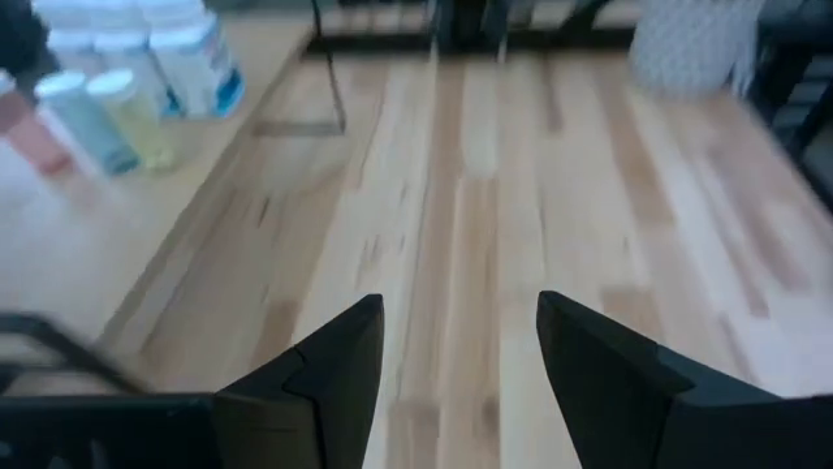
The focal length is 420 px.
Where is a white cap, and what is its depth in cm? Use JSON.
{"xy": [113, 86], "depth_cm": 24.1}
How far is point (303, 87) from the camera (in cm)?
64.0
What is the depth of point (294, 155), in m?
0.532
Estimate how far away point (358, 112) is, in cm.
58.6
